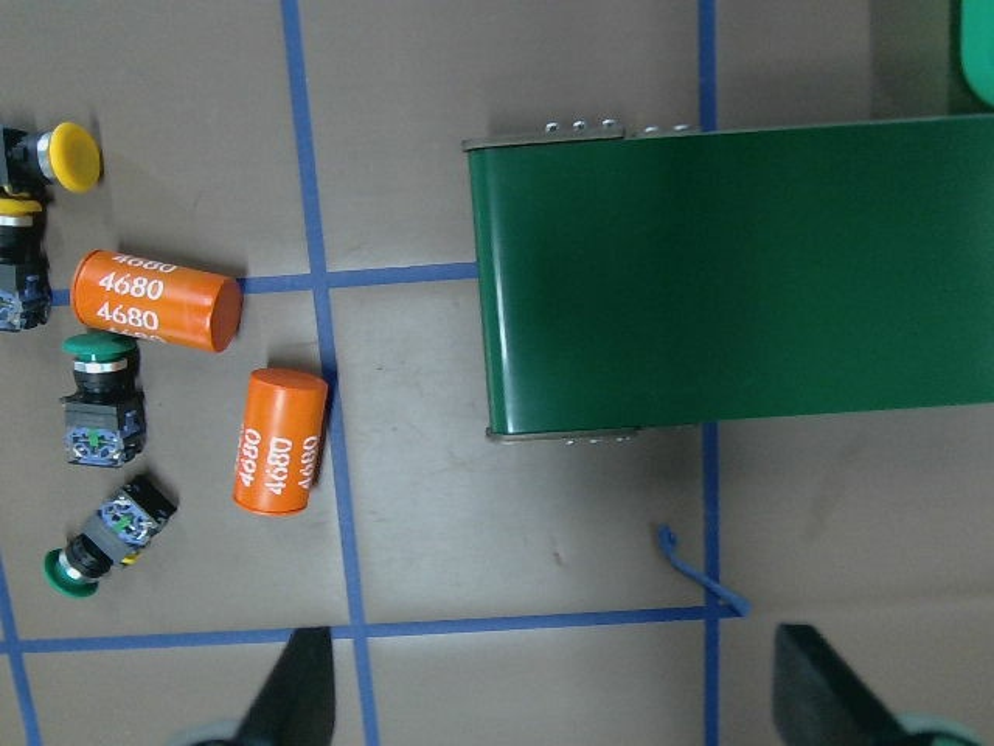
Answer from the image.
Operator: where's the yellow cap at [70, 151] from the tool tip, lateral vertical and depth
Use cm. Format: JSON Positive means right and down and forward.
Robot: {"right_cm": -25.6, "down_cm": -15.8, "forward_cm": 26.3}
